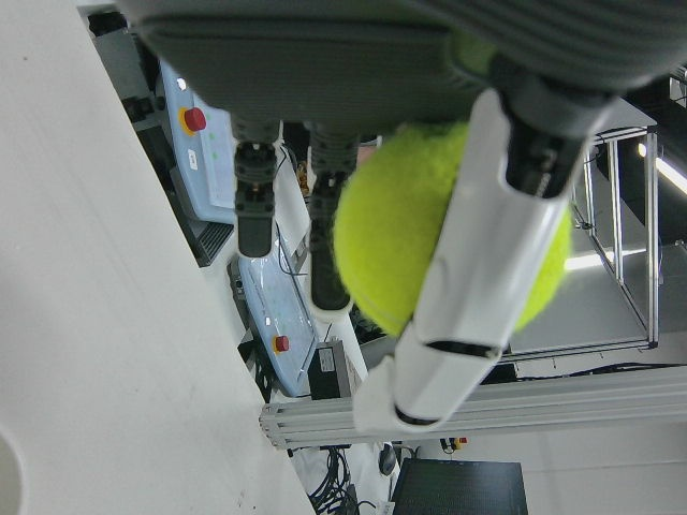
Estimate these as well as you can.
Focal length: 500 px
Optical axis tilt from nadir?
About 74°.

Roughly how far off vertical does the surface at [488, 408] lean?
About 1°.

